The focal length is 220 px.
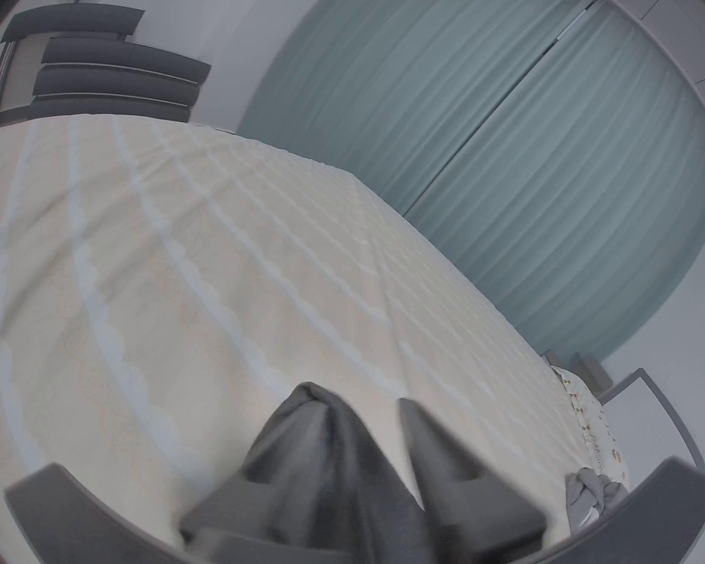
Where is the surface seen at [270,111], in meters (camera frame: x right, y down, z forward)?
(-0.657, -1.358, 1.460)

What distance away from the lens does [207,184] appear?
10.08 inches

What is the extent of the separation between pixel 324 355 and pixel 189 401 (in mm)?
108

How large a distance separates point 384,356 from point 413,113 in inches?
55.30

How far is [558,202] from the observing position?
892 millimetres

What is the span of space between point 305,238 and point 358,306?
0.410ft

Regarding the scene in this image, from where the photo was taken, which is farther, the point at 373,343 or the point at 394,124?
the point at 394,124

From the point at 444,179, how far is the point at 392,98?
0.60m

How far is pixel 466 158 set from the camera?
1049 millimetres

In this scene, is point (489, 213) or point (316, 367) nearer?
point (316, 367)

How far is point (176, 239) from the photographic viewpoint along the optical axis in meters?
0.17

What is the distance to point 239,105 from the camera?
4.830ft

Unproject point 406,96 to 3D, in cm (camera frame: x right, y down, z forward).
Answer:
(30.6, -110.3, 106.9)

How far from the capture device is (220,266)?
0.595 ft

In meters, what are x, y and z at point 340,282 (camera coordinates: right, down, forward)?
(-0.016, 0.001, 0.278)

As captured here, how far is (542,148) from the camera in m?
0.85

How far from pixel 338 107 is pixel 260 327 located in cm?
161.2

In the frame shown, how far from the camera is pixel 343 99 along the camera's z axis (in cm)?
122.1

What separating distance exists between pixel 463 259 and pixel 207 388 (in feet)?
4.40

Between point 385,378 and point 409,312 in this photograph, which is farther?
point 409,312

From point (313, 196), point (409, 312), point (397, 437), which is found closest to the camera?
point (397, 437)

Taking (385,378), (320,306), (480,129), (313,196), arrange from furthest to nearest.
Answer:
(480,129)
(313,196)
(320,306)
(385,378)

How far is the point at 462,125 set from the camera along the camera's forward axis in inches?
39.24
